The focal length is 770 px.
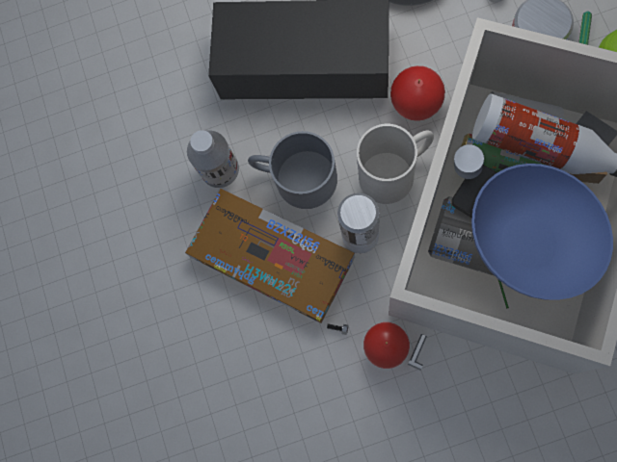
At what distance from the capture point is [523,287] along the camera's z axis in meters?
0.933

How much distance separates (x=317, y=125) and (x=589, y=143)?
15.47 inches

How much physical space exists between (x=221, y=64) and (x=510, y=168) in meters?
0.431

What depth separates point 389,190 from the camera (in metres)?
1.047

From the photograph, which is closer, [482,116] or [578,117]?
[482,116]

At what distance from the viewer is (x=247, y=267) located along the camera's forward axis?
1.078 m

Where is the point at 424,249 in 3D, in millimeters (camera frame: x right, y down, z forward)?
(165, 27, 1091)

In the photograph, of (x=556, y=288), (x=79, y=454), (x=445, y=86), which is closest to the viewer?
(x=556, y=288)

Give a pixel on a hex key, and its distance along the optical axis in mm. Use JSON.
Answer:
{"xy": [416, 353], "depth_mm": 1054}

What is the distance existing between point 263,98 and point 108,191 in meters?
0.273

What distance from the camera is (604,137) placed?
105.3cm

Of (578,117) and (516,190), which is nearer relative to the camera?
(516,190)

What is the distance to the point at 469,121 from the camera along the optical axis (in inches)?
44.47

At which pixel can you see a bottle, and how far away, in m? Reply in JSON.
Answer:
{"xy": [212, 158], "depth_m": 1.049}

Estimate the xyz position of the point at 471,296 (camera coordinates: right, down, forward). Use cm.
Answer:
(22.7, 9.2, 107.0)

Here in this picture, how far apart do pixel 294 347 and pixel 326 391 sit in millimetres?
74

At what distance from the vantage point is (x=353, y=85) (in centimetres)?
111.0

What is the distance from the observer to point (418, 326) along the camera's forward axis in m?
1.070

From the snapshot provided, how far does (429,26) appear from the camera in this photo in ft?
3.852

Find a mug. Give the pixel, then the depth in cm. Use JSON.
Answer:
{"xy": [301, 168], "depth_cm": 113.5}

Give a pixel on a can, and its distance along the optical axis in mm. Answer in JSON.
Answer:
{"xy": [359, 222], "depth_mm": 974}
